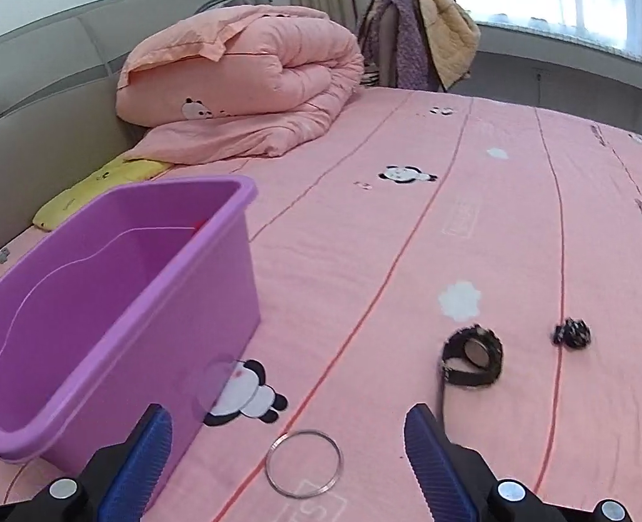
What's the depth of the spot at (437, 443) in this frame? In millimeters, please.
That's 89 mm.
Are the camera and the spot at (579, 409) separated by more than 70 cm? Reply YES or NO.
NO
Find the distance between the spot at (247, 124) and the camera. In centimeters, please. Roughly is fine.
Maybe 101 cm.
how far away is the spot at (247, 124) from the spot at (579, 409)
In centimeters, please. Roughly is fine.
Straight line: 99 cm.
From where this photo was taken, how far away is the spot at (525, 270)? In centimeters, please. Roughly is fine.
I'd estimate 51 cm.
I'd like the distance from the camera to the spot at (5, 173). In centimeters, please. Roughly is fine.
Around 82 cm.
